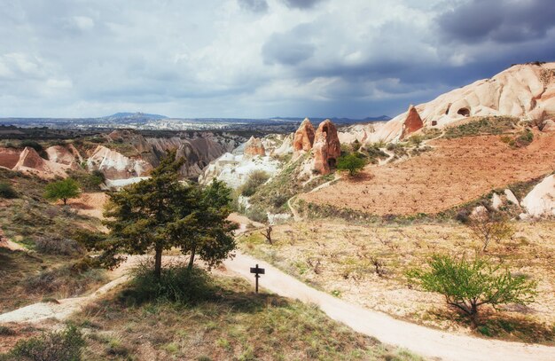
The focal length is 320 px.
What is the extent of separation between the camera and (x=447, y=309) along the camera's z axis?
15398mm

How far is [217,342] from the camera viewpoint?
10055 mm

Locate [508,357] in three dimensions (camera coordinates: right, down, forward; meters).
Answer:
(8.50, 6.49, 11.80)

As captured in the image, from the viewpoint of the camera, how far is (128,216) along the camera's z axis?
42.5 feet

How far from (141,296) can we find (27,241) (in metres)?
13.3

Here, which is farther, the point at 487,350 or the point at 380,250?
the point at 380,250

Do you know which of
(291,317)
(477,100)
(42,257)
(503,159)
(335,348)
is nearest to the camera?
(335,348)

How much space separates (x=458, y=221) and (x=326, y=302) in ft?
72.0

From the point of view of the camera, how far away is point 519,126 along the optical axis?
166 ft

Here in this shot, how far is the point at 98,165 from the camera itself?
68.7 metres

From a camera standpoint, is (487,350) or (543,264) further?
(543,264)

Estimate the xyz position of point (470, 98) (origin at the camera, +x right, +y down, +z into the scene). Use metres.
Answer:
(41.98, -17.76, 69.81)

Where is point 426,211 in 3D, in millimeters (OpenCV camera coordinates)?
(16043, 3332, 34438)

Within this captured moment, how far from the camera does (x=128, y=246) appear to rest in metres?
11.8

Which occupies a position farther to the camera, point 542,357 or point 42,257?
point 42,257

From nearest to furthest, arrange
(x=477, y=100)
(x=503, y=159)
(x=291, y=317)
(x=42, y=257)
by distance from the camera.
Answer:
(x=291, y=317), (x=42, y=257), (x=503, y=159), (x=477, y=100)

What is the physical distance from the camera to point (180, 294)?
12922 millimetres

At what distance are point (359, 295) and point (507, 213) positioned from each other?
81.5 feet

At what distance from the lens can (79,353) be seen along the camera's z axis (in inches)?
298

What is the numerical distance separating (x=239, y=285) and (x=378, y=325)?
25.0ft

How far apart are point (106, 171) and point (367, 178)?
53.3 metres

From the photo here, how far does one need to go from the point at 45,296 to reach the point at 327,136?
139 ft

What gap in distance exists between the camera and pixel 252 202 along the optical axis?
5084 cm
